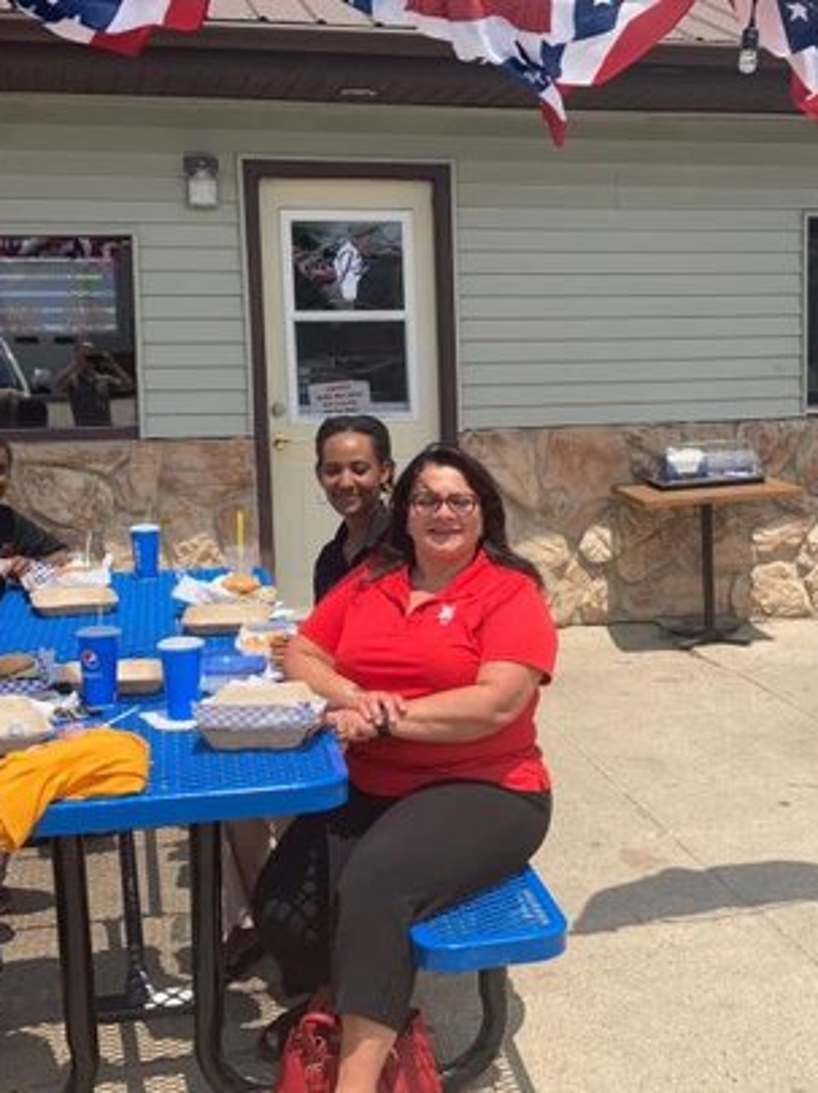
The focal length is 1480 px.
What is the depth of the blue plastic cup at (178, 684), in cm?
308.4
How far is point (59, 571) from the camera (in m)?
4.656
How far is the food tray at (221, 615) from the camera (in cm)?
394.9
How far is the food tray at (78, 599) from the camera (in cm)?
428.9
